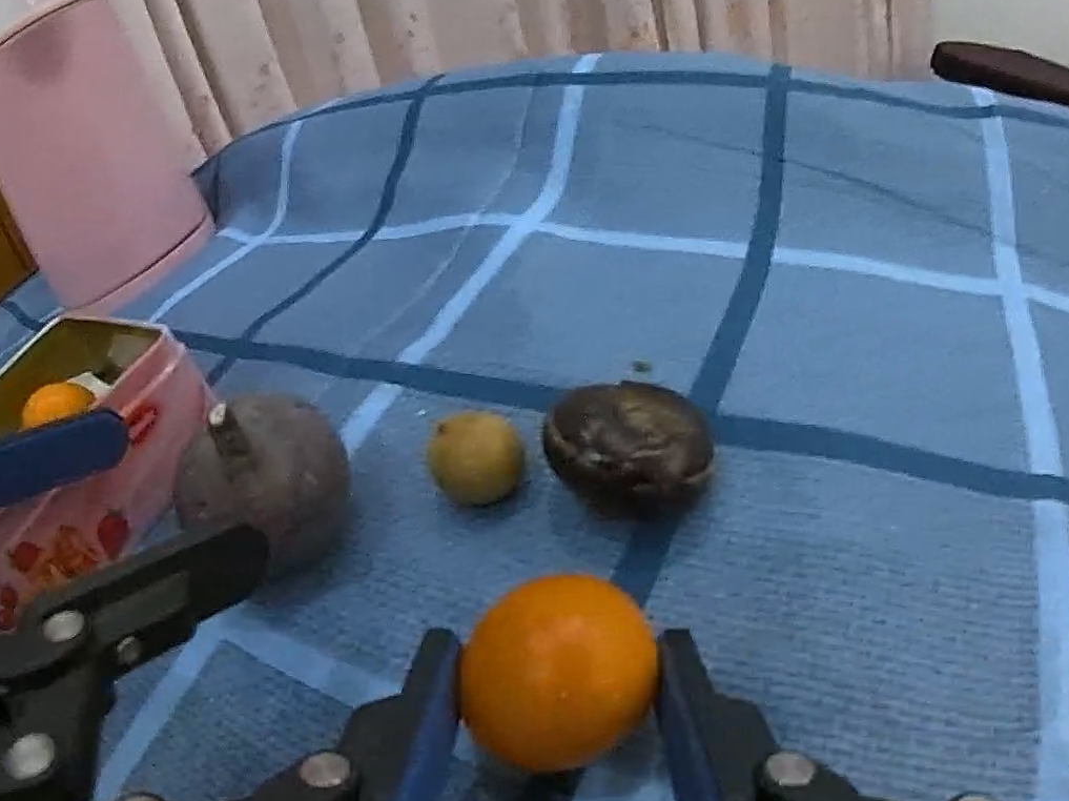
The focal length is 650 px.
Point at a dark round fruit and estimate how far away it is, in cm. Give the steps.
Position in the image: (633, 448)
Endpoints: (547, 459), (711, 437)
Apparent size = √((711 − 547)² + (459 − 437)²) = 165 px
True size ≈ 3.9 cm
Distance from the camera = focal length × true size ÷ apparent size = 650 × 3.9 ÷ 165 = 15.4 cm
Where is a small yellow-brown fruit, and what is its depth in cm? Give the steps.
Position in the image: (475, 453)
Endpoints: (427, 458), (523, 458)
Apparent size = 523 − 427 = 96 px
True size ≈ 2.6 cm
Distance from the camera = focal length × true size ÷ apparent size = 650 × 2.6 ÷ 96 = 17.6 cm
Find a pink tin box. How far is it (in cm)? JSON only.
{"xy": [32, 548], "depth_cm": 15.6}
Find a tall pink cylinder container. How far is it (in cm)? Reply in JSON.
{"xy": [78, 140], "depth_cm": 28.4}
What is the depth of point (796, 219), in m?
0.240
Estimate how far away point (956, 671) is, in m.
0.116
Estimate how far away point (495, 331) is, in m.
0.227
